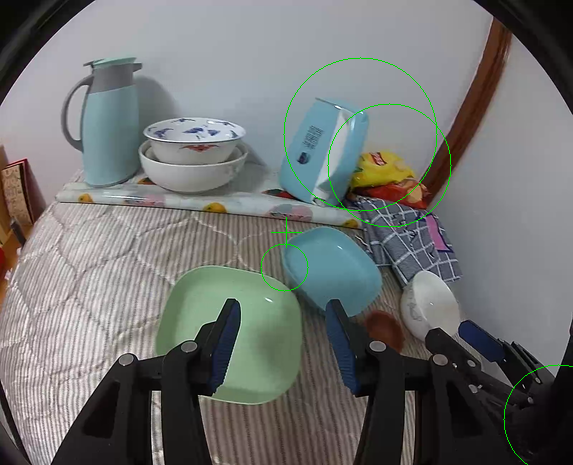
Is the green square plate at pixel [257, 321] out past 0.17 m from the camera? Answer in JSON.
{"value": true}
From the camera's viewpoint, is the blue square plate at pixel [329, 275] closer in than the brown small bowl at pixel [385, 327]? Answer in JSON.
{"value": false}
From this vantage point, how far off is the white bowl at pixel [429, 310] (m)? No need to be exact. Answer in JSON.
{"value_m": 0.32}
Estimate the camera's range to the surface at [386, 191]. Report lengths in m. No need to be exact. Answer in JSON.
{"value_m": 0.46}
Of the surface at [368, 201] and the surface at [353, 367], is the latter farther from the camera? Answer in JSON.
{"value": false}
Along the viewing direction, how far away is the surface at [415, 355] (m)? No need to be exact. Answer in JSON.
{"value_m": 0.27}
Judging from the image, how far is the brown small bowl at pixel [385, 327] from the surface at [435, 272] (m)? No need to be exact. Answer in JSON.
{"value_m": 0.24}
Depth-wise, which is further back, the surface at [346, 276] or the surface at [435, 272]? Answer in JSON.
{"value": "surface at [435, 272]"}
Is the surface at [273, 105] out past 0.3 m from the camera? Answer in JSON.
{"value": true}
